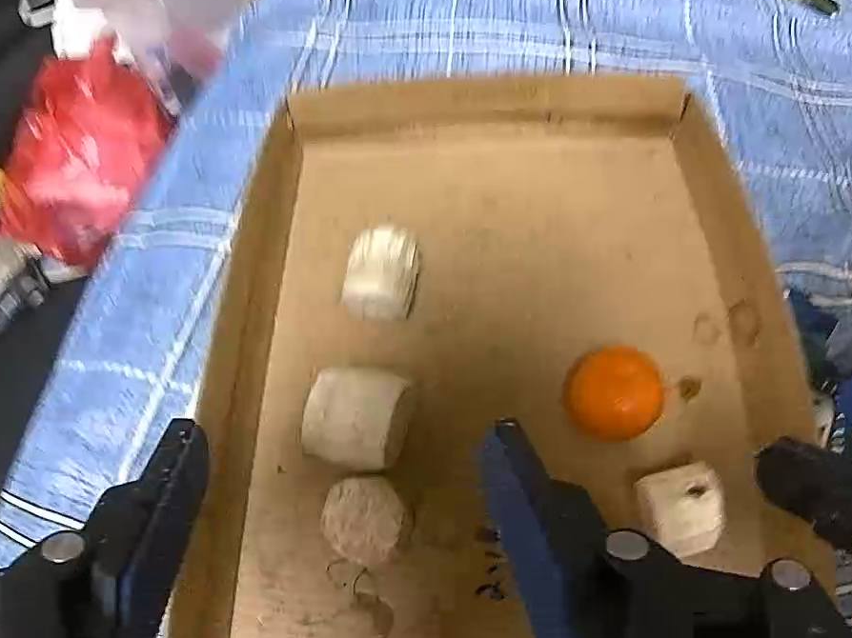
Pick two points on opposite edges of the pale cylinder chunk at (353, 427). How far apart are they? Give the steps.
Real span ≈ 3.4 cm
Endpoints: (342, 467), (370, 368)
Span in pixels = √((370 - 342)² + (467 - 368)²) = 103 px
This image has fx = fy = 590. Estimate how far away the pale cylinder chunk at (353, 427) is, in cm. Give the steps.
Distance = focal length × real span / span in pixels = 590 × 3.4 / 103 = 19.5 cm
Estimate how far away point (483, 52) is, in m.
0.316
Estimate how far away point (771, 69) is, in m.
0.280
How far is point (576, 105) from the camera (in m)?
0.257
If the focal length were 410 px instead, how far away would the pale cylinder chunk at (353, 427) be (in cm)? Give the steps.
Distance = focal length × real span / span in pixels = 410 × 3.4 / 103 = 13.5 cm
